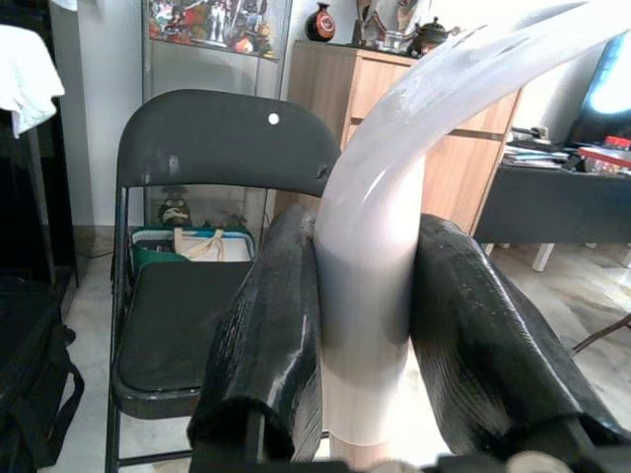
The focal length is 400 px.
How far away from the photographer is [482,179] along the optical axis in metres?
1.282

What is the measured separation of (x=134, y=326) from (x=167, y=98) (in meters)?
0.404

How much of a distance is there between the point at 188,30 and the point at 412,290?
1.198 metres

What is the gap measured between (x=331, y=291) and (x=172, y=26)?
3.892ft

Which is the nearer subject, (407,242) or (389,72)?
(407,242)

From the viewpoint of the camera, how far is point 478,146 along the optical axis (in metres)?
1.216

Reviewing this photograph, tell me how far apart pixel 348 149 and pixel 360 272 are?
0.88 inches

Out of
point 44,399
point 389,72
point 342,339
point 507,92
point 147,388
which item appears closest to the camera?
point 507,92

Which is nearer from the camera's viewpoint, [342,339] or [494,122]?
[342,339]

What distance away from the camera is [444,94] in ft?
0.200

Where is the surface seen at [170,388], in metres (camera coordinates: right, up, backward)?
(-0.198, -0.211, -0.530)

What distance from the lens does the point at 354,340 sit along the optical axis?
8.1 cm

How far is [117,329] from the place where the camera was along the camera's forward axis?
68.5 cm

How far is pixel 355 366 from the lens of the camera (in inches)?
3.34

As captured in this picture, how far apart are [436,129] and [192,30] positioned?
120.4cm

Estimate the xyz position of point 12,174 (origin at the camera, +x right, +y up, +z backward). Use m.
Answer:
(-0.674, 0.125, -0.873)

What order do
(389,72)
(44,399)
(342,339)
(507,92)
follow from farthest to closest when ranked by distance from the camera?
(389,72) → (44,399) → (342,339) → (507,92)

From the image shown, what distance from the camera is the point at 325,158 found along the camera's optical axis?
0.808 metres

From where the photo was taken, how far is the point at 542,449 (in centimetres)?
6.2

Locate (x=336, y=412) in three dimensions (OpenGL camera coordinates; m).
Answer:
(0.005, -0.043, -0.094)

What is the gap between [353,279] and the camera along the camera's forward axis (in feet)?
0.243

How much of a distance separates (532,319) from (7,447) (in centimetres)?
91.6
